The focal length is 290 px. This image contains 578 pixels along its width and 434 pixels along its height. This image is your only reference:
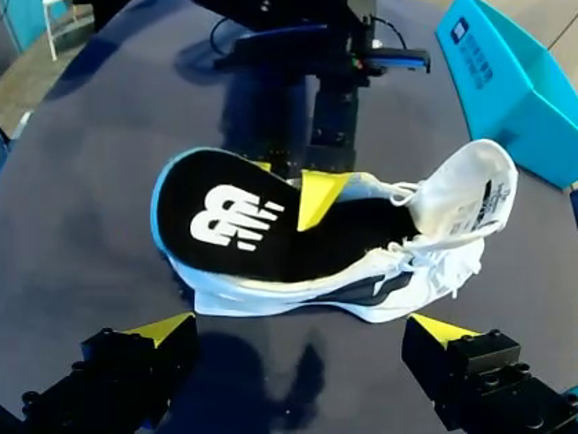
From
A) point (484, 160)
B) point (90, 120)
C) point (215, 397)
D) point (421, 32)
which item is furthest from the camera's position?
point (421, 32)

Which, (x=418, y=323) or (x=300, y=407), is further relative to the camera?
(x=300, y=407)

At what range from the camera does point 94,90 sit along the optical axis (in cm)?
29.5

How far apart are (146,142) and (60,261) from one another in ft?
0.51

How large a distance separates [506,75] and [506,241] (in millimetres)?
245

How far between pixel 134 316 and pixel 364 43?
0.26 metres

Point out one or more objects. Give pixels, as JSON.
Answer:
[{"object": "insole", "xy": [229, 221]}]

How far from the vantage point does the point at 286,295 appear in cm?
17.1

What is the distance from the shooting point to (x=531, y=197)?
36.9cm

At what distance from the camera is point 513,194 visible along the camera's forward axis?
118 millimetres

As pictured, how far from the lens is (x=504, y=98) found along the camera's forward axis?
0.31m

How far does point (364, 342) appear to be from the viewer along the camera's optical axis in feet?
0.80

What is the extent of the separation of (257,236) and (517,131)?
1.361 ft

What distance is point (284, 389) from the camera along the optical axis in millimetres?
216

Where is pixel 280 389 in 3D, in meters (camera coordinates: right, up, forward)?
(-0.008, -0.146, 0.216)

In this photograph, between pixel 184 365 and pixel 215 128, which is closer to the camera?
pixel 184 365

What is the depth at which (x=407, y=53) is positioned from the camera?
0.12 meters

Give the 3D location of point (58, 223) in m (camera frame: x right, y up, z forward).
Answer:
(-0.236, -0.008, 0.228)
